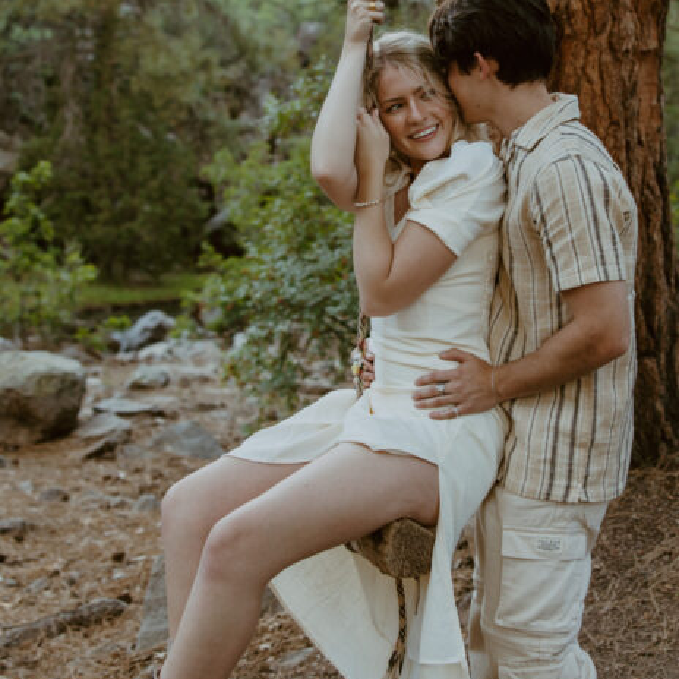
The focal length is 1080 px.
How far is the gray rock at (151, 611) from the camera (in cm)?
400.2
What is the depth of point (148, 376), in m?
9.02
